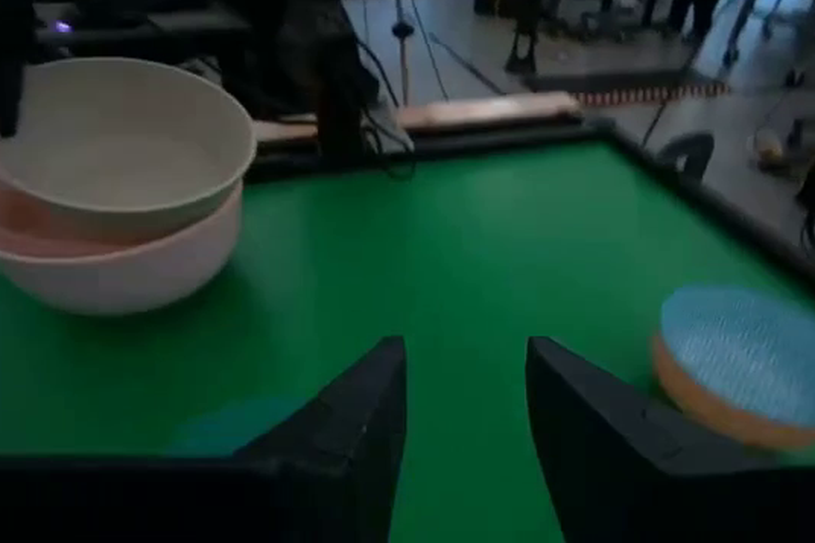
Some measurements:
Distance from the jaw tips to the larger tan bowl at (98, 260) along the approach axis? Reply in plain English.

About 187 mm, forward only.

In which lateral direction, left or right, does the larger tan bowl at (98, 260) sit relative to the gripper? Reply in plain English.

Left.

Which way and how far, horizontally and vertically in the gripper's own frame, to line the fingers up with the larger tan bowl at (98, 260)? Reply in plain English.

The gripper should go 207 mm left and 44 mm down.

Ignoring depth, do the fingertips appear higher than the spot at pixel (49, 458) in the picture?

Yes.

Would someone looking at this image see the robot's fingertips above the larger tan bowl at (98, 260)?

No.

